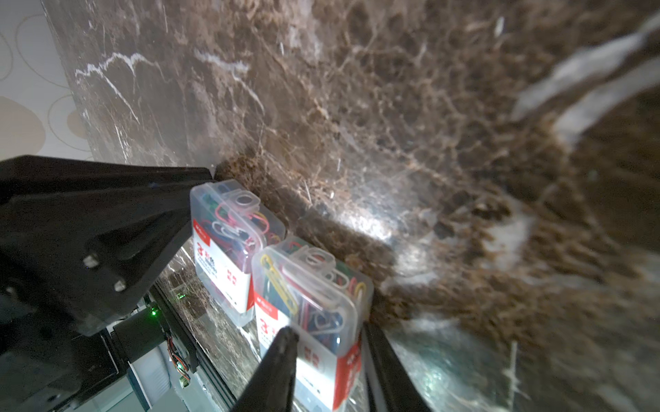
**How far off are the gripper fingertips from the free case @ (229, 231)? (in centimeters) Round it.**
6 cm

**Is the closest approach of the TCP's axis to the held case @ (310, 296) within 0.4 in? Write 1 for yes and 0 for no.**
0

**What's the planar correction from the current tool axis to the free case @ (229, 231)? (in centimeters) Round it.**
left: 5 cm and up: 3 cm

